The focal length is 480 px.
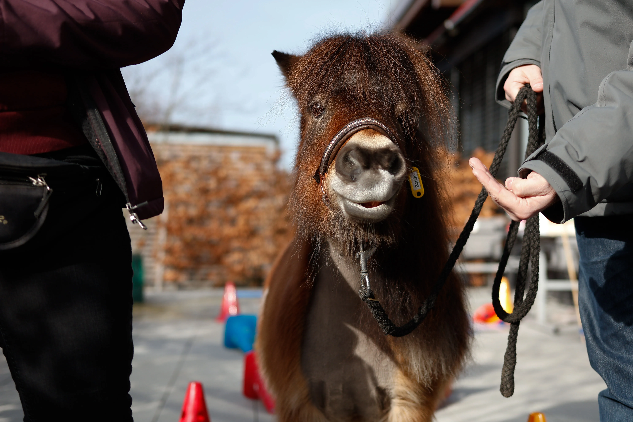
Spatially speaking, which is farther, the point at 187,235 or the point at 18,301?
the point at 187,235

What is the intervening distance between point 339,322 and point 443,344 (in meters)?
0.45

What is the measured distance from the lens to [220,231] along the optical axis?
997 cm

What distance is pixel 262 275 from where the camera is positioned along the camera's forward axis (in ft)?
33.4

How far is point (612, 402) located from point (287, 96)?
1.73 meters

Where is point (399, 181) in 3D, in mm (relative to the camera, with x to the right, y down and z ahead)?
(273, -97, 1579)

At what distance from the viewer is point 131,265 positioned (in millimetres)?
1570

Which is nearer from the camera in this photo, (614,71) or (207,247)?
(614,71)

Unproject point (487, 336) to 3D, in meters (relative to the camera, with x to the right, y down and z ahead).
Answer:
(1.98, 1.45, 5.59)

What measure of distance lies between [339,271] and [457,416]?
2.05 m

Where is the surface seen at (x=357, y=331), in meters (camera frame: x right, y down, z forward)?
(0.17, 0.51, 2.05)

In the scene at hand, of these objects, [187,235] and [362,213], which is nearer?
[362,213]

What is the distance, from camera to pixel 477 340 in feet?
14.6

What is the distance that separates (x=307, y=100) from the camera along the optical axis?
196 cm

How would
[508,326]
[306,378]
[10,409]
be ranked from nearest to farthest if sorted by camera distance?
[306,378] → [10,409] → [508,326]

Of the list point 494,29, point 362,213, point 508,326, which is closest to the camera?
point 362,213

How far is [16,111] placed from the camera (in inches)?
51.9

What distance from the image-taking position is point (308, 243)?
7.06ft

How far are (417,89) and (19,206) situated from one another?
56.0 inches

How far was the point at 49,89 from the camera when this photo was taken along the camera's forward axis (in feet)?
4.45

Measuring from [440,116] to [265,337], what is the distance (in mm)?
1348

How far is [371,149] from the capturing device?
155 cm

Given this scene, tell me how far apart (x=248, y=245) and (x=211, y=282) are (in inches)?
47.9
